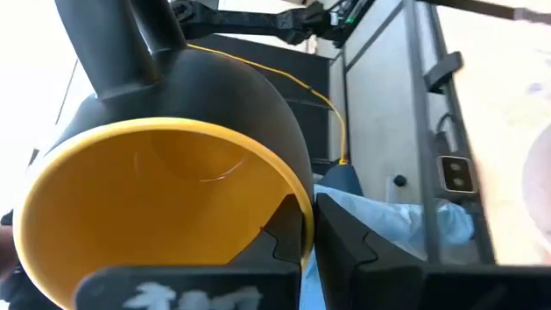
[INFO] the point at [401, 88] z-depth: 165.2cm
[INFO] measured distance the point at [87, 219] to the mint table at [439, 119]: not in the image
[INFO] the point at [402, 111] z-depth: 161.8cm
